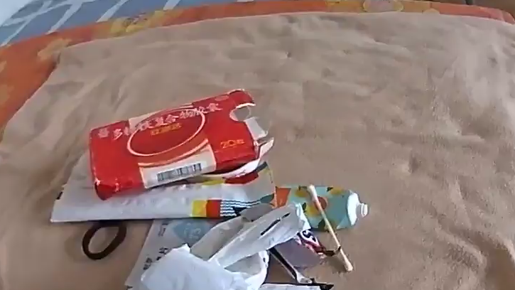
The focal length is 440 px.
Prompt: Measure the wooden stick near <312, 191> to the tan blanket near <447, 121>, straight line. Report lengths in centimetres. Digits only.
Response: 16

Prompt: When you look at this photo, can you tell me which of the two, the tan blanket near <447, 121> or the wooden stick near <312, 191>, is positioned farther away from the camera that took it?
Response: tan blanket

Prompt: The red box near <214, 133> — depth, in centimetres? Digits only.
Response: 36

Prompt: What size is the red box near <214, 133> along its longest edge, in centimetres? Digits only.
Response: 15

